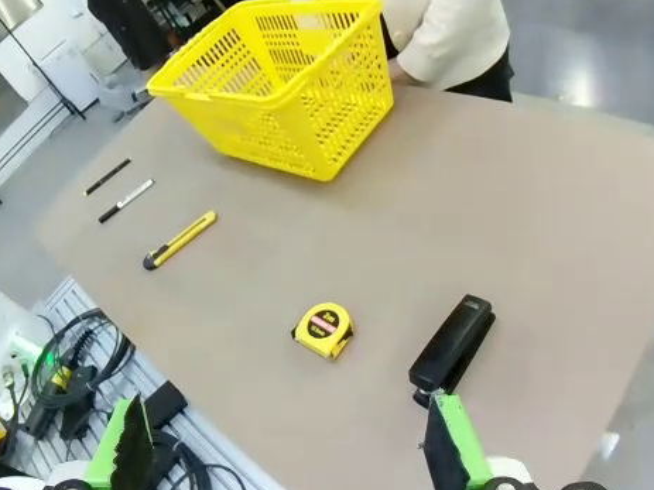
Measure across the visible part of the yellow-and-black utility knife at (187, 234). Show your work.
True size ≈ 14.7 cm
Edges: (144, 267), (216, 213)
Size in pixels = √((216 - 144)² + (267 - 213)²) = 90 px
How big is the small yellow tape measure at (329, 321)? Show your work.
True size ≈ 6.4 cm
Edges: (311, 351), (341, 305)
Size in pixels = √((341 - 311)² + (351 - 305)²) = 55 px
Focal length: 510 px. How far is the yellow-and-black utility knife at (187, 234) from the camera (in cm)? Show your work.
Depth = focal length · true size / size in pixels = 510 · 14.7 / 90 = 83.3 cm
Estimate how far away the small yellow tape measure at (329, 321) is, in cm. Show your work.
Depth = focal length · true size / size in pixels = 510 · 6.4 / 55 = 59.3 cm
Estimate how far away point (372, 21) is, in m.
0.66
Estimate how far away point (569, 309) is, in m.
0.47
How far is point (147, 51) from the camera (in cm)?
254.6
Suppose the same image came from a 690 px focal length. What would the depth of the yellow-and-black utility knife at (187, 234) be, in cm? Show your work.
Depth = focal length · true size / size in pixels = 690 · 14.7 / 90 = 112.7 cm
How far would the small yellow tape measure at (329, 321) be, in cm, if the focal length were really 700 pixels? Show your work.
Depth = focal length · true size / size in pixels = 700 · 6.4 / 55 = 81.5 cm
